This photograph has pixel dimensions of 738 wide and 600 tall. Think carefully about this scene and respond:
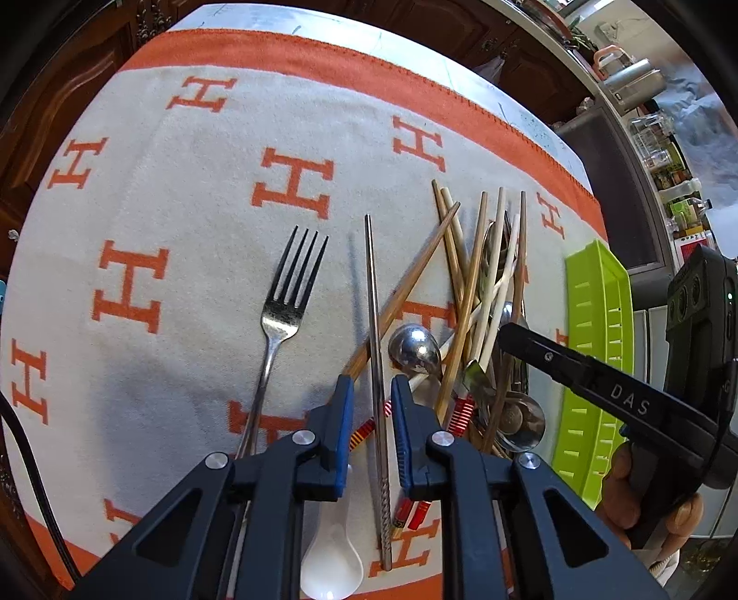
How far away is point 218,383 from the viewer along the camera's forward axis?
124mm

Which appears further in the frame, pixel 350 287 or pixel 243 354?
pixel 350 287

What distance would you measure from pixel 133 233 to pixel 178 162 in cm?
5.1

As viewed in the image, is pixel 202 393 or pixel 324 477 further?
pixel 202 393

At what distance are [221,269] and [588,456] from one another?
311mm

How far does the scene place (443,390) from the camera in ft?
0.510

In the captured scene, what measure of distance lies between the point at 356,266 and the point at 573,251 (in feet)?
0.891

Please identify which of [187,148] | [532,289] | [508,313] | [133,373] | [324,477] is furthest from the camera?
[532,289]

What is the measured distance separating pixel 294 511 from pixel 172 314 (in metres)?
0.115

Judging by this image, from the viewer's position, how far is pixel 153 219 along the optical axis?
0.119 metres

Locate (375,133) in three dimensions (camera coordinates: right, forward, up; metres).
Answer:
(0.006, 0.180, 0.133)

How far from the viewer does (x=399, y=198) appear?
0.178m

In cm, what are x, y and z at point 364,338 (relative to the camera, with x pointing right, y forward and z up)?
(-0.1, 15.6, -1.4)

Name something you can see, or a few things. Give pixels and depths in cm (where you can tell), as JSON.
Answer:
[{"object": "lime plastic tray", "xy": [595, 351]}, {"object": "slim metal chopstick", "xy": [373, 324], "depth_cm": 15.2}, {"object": "fork", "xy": [282, 319], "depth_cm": 14.0}, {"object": "glossy white ceramic spoon", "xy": [331, 561]}, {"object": "cream blanket", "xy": [185, 240], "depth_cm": 12.6}]

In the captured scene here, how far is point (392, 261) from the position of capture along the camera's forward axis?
16.9cm

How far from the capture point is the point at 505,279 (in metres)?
0.181

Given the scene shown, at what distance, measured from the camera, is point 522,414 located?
172mm

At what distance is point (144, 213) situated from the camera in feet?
0.383
